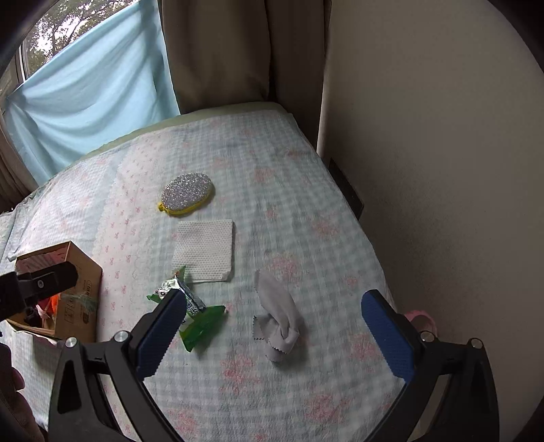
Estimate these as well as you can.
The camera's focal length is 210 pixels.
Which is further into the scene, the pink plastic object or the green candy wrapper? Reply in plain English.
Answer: My answer is the pink plastic object.
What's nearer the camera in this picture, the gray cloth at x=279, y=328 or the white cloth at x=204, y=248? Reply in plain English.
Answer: The gray cloth is nearer the lens.
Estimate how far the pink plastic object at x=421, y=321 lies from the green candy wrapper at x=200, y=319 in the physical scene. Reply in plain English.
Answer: approx 0.400 meters
